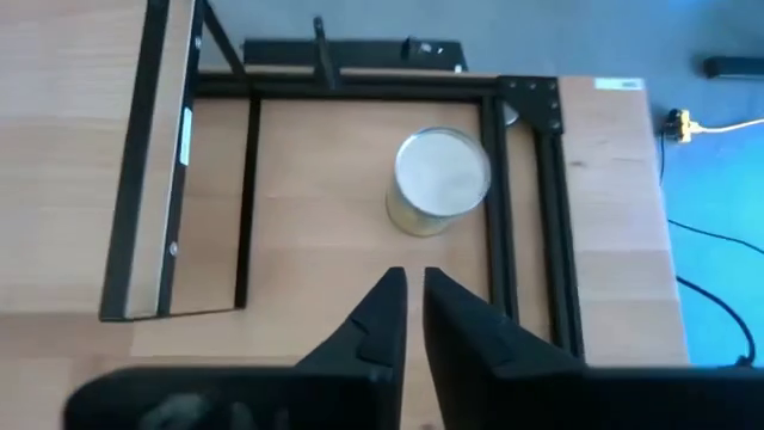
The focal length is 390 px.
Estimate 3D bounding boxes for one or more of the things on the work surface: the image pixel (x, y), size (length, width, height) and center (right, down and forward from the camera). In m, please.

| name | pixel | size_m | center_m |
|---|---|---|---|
| white tin can | [441, 174] | [0.071, 0.069, 0.094] | [0.041, -0.020, 0.324] |

